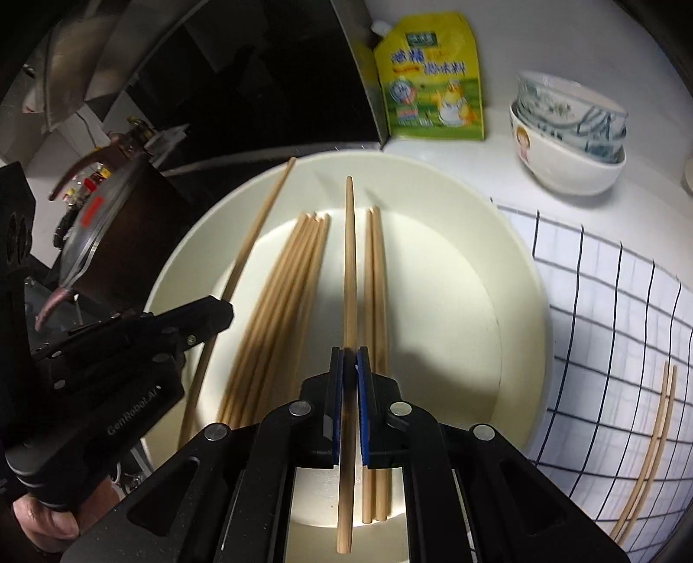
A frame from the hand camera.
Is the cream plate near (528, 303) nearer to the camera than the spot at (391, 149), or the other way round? Going with the cream plate near (528, 303).
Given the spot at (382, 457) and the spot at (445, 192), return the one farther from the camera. That would be the spot at (445, 192).
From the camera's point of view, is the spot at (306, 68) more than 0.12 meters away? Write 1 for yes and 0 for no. 1
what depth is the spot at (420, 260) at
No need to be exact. The spot at (420, 260) sits about 0.19 meters away.
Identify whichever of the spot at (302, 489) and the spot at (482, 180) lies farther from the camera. It's the spot at (482, 180).
